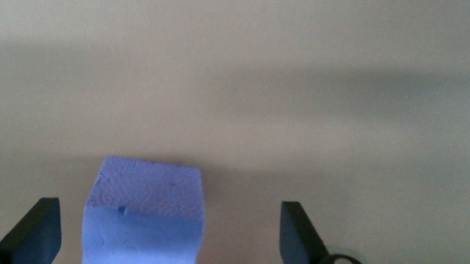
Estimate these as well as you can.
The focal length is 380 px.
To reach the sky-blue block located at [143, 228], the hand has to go left.
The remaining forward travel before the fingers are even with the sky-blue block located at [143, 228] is 1.3cm.
